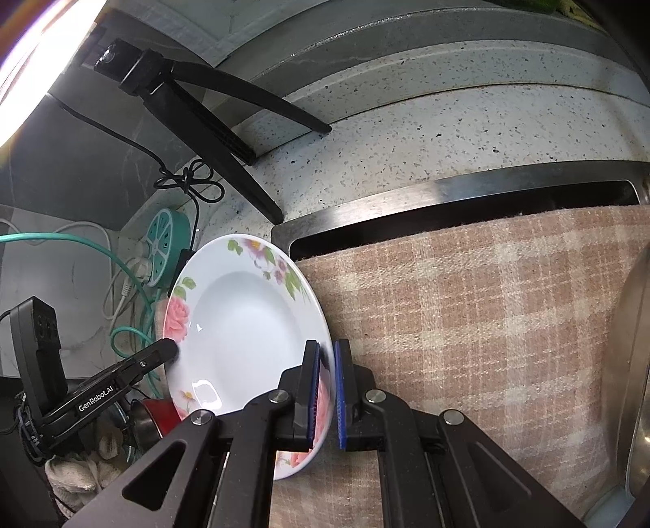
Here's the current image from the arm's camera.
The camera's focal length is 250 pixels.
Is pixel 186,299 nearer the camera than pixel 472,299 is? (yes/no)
no

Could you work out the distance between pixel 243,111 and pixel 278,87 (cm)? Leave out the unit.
4.5

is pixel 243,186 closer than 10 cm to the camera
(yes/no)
no

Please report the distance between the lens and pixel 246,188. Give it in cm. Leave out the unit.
18.3

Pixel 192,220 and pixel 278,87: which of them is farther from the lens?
pixel 192,220

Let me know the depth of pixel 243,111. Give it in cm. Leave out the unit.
19.4

